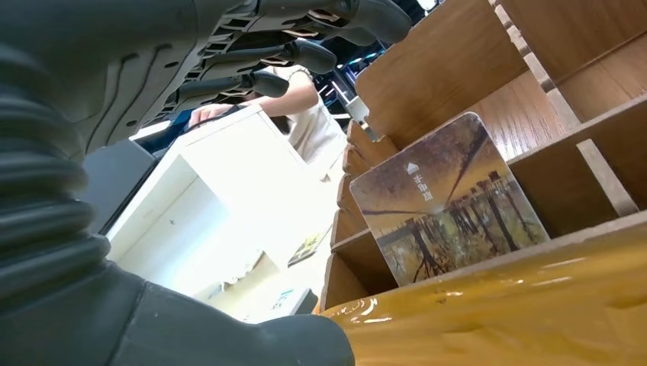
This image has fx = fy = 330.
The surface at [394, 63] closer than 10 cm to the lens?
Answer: no
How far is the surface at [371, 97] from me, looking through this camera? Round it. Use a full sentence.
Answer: From the lens, the surface at [371, 97] is about 8 in away.
